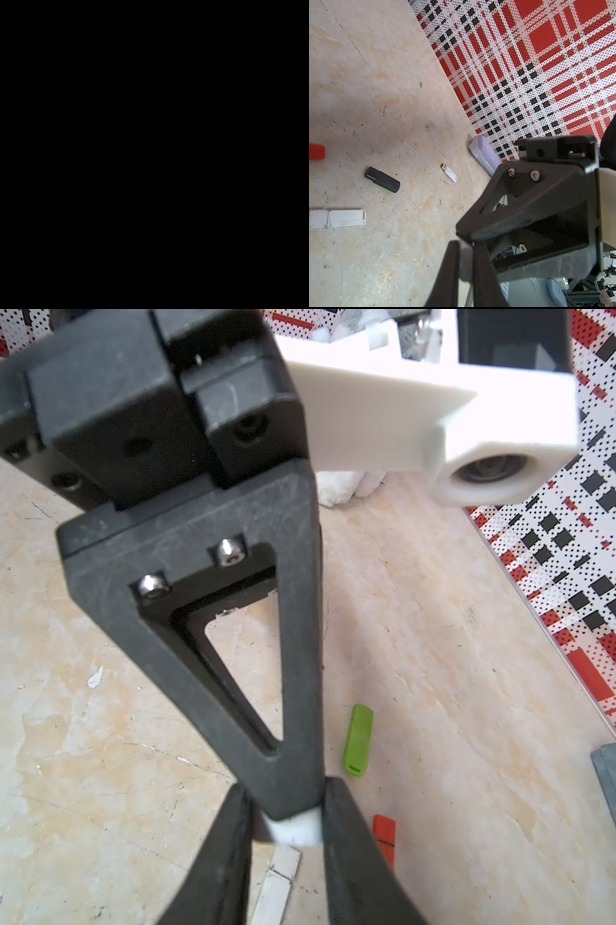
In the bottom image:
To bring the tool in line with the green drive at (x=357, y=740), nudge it right.
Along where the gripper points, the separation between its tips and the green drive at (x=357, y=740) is 16.0 centimetres.
